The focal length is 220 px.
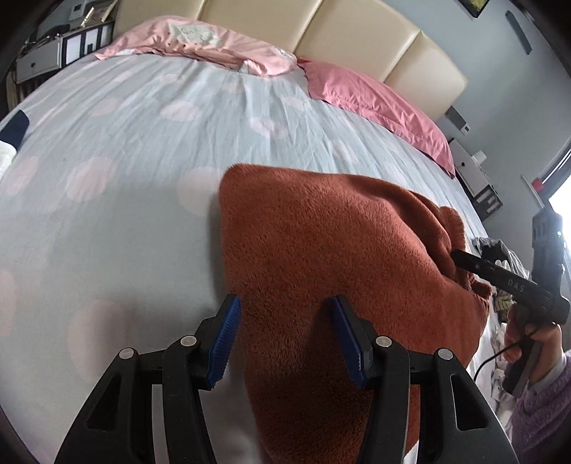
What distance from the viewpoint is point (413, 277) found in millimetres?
135

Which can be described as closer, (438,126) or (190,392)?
(190,392)

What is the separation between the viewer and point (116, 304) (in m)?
0.13

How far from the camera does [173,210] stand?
0.19 meters

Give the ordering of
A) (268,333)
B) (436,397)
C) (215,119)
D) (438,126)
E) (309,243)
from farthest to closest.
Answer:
(438,126)
(215,119)
(309,243)
(268,333)
(436,397)

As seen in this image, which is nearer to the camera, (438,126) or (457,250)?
(457,250)

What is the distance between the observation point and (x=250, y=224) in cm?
15.6

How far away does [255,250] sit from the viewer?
0.14 metres

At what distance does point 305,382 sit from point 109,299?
0.16 metres

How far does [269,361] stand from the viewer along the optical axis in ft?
0.36

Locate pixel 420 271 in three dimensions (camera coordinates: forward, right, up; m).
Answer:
(0.137, 0.098, -0.021)

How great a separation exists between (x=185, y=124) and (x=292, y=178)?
0.21m

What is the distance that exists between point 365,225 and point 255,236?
0.258ft

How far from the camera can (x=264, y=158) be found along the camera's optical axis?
282 millimetres

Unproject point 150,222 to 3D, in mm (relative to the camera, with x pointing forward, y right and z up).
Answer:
(176, -125, 18)

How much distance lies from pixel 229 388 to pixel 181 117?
1.133 ft

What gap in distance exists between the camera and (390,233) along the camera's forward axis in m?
0.15

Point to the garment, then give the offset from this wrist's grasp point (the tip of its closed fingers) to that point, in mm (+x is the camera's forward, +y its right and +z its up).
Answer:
(321, 250), offset (12, 23, 30)
